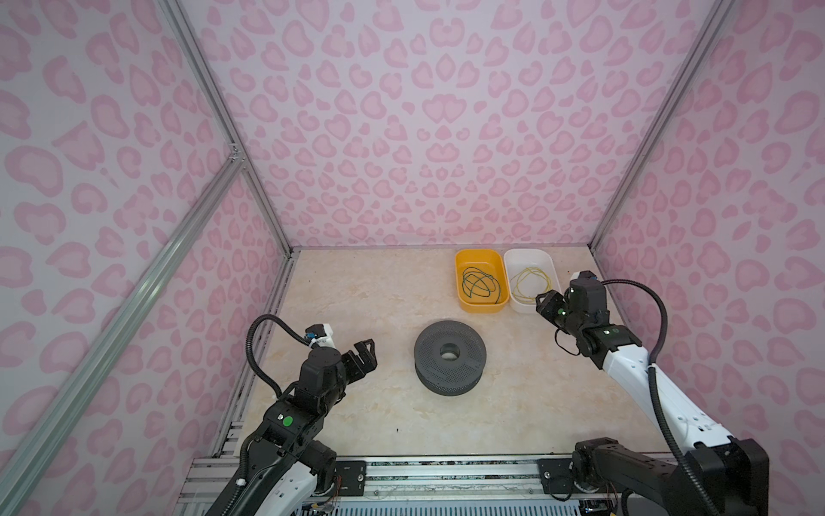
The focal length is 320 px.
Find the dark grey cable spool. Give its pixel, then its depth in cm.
(456, 377), 83.7 cm
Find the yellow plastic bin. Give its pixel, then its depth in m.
(482, 276), 1.119 m
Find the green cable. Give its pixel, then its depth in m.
(475, 281), 1.111 m
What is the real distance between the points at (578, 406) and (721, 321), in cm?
39.0
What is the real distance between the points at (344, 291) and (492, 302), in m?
0.505
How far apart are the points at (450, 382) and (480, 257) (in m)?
0.460
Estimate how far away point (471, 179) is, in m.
1.055
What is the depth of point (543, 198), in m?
1.113
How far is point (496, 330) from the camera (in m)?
1.008
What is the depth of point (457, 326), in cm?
93.8
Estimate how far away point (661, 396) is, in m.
0.471
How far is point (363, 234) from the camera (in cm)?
121.9
